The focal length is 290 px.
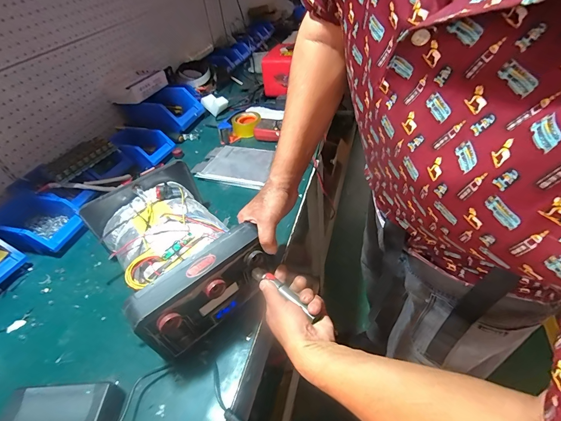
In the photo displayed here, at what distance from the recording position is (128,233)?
1.786ft

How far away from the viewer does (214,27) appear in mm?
1556

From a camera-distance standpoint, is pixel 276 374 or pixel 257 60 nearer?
pixel 276 374

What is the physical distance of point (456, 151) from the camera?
0.622 feet

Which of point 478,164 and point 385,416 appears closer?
point 478,164

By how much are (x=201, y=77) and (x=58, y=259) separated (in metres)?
0.892

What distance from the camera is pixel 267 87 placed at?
115.5 centimetres

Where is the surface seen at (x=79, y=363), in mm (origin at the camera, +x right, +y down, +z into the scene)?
(-339, 258, 488)

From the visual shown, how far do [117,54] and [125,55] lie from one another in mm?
33

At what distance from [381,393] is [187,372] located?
0.322 metres

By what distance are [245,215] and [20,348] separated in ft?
1.533

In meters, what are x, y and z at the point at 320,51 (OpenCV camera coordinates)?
(0.055, -0.219, 0.400)

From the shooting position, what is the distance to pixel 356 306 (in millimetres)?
1510

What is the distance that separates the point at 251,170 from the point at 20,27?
68.1 cm

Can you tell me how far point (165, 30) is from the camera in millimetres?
1243

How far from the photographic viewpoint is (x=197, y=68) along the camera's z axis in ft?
4.240

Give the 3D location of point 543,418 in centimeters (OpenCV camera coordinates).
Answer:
(17.4, 13.7, 19.2)

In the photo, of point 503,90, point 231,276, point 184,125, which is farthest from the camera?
point 184,125

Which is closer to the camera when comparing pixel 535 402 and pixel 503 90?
pixel 503 90

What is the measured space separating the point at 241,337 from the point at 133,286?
0.636 ft

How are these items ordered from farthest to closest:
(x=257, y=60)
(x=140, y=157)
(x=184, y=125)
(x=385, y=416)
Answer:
1. (x=257, y=60)
2. (x=184, y=125)
3. (x=140, y=157)
4. (x=385, y=416)

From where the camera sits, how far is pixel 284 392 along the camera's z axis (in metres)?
1.059

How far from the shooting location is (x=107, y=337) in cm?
52.1
